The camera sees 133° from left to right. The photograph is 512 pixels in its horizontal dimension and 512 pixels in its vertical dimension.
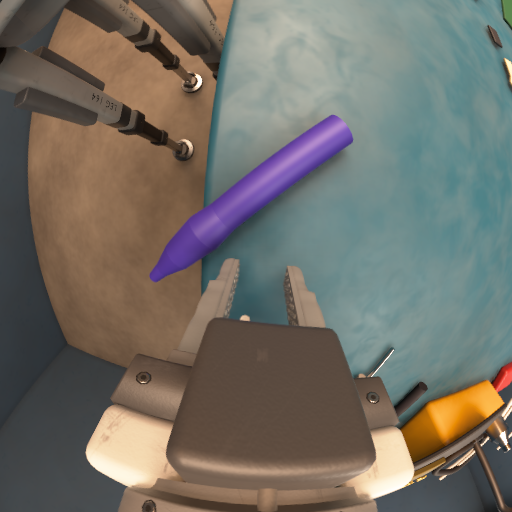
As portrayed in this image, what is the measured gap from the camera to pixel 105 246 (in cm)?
101.0

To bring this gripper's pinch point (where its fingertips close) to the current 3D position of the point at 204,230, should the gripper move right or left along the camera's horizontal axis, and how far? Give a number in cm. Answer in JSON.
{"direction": "left", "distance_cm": 4.0}

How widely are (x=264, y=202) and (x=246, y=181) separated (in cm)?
1.9

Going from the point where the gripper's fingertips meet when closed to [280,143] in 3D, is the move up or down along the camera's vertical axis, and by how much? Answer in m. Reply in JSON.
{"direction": "up", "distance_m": 0.098}

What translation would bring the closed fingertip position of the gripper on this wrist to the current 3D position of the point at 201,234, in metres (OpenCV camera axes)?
(-0.042, -0.027, -0.019)

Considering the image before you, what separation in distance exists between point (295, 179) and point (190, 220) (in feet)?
0.26

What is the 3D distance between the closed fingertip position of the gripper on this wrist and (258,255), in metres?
0.02

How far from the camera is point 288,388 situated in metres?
0.03

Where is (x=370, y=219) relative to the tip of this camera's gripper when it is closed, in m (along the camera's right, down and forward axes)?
(0.094, -0.044, 0.002)

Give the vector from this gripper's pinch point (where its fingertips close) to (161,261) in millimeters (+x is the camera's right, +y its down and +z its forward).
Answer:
(-80, -8, -3)

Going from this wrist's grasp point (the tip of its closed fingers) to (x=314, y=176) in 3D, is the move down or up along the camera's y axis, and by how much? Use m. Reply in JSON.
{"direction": "up", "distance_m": 0.075}

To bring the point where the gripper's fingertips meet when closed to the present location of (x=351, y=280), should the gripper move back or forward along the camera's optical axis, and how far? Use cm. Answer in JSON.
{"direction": "forward", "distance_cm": 2.3}

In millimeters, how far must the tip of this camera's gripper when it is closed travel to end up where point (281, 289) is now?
39

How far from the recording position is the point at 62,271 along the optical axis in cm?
109.5

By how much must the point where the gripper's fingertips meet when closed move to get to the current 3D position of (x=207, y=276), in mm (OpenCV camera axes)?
(-49, 6, 28)

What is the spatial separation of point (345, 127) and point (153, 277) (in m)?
0.19

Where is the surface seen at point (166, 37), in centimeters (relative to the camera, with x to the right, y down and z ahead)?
(-42.4, -103.5, 60.9)

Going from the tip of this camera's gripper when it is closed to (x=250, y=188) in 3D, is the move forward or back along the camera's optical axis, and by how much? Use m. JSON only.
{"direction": "back", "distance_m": 0.028}

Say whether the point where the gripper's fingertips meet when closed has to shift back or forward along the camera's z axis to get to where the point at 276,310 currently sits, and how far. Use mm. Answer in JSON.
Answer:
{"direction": "forward", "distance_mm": 38}

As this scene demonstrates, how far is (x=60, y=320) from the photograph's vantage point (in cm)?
128.0
